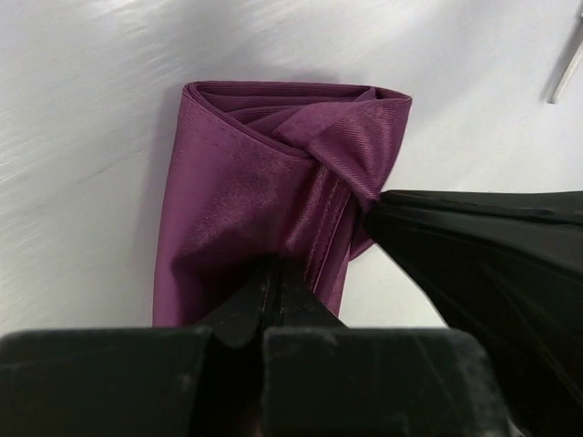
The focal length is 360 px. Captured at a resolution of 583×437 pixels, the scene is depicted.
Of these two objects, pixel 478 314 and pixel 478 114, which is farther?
pixel 478 114

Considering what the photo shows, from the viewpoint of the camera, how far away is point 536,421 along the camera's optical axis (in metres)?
0.092

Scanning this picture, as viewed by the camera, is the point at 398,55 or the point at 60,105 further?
the point at 398,55

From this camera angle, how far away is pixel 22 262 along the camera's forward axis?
0.102 meters

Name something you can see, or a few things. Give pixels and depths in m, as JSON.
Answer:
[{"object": "thin silver rod", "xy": [566, 79], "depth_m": 0.220}]

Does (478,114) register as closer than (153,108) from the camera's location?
No

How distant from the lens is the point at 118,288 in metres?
0.122

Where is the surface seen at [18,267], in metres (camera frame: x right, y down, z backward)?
(-0.080, 0.013, -0.102)

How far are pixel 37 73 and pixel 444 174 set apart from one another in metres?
0.188

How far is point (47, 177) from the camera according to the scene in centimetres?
9.7

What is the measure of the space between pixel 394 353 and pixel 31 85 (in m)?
0.103

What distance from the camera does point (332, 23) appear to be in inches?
4.91

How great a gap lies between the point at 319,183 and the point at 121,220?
64 millimetres

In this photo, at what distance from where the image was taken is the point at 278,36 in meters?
0.116

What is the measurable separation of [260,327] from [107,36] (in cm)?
8.3

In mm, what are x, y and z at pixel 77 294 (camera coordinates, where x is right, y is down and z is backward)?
(-71, 23, -115)

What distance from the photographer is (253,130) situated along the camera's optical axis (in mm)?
97

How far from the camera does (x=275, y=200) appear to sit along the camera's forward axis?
108 millimetres
